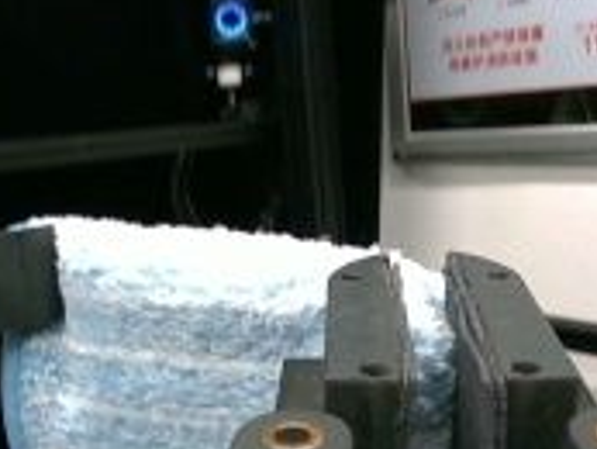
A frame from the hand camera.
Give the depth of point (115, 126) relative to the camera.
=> Around 1.27 m.
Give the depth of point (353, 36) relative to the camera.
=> Around 1.39 m.
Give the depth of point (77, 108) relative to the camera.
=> Around 1.23 m.
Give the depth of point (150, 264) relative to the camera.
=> Around 0.18 m.
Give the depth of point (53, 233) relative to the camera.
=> Around 0.19 m.
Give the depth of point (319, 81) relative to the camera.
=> Around 1.37 m.
